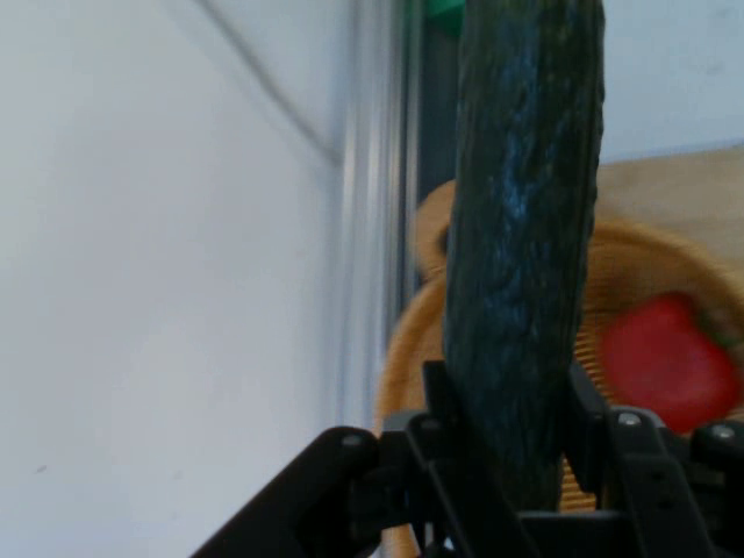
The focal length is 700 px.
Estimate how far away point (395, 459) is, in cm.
14.1
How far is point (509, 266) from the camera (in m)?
0.15
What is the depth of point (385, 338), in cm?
60.2
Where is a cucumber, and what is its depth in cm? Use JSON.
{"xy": [530, 52], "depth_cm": 14.1}
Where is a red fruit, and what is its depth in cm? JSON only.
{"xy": [665, 369], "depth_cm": 37.9}
